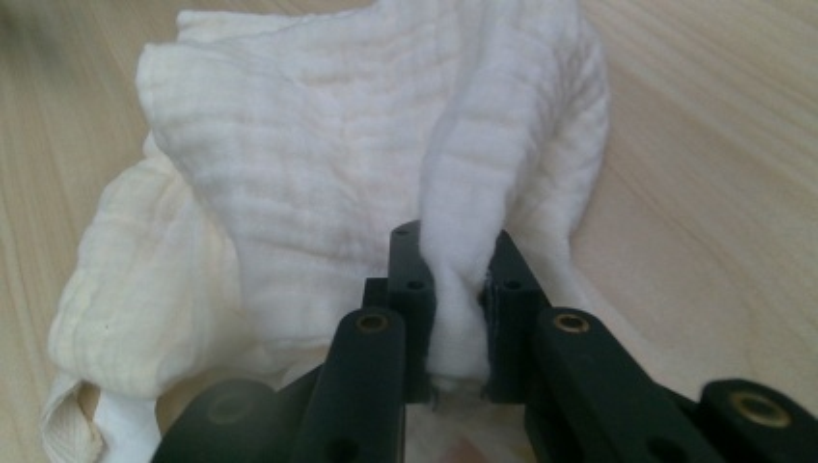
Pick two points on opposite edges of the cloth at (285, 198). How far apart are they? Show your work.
True size ≈ 13.4 cm
Edge pixels: (99, 208), (593, 183)
Size in the image = √((593 − 99)² + (208 − 183)²) = 495 px
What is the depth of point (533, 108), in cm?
9.5
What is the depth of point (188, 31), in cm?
15.5
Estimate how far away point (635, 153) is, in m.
0.12
